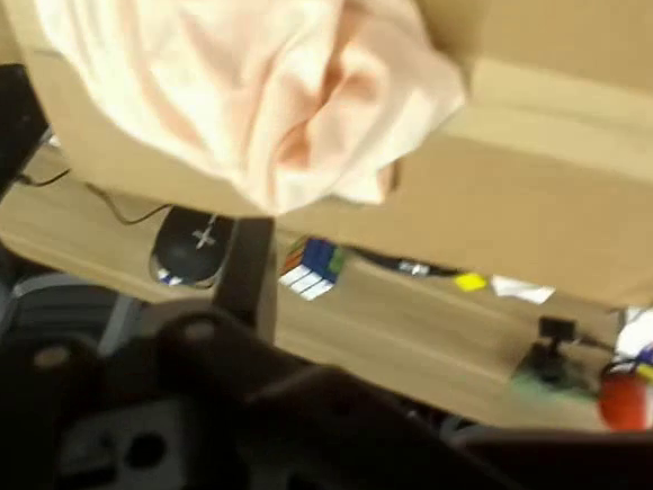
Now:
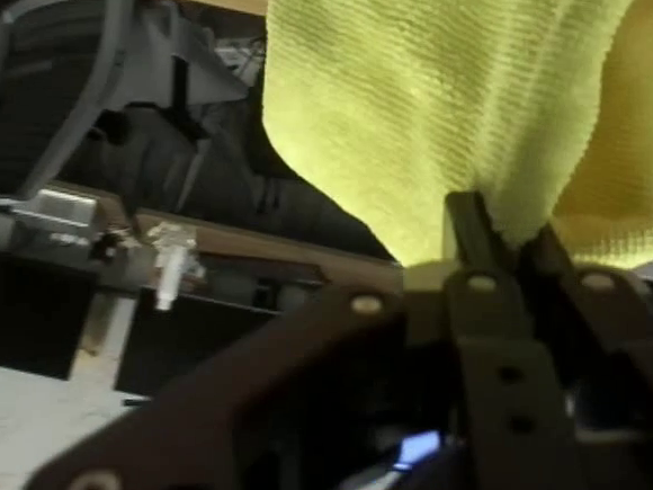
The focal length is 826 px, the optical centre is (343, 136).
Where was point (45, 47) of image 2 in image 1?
[48, 328]
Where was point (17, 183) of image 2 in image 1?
out of view
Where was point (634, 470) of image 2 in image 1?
on the gripper
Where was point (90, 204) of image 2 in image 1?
out of view
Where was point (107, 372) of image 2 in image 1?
out of view
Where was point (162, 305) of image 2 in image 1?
out of view
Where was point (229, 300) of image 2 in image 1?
out of view
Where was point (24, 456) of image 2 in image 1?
out of view
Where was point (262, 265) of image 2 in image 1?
out of view
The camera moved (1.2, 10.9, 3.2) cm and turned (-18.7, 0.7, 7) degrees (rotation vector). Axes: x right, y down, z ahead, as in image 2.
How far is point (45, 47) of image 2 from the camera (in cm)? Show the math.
In image 1: (48, 328)
Lens distortion: small
Without the rotation = (48, 328) rotated by (18.7, -0.7, -7) degrees = (54, 90)
Parallax in y = 90 − 47 = 43 px
Pixels from centre = 90 − 136 = -46 px
Depth = (focal length × move down − pixels from centre × move ahead) ÷ parallax = (826 × 10.9 − (-46) × 3.2) ÷ 43 = (9003.4 − (-147.2)) ÷ 43 = 9150.6 ÷ 43 = 212.8 cm
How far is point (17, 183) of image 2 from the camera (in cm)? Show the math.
In image 1: out of view, so can't triangulate
Estimated depth ≈ 180.2 cm
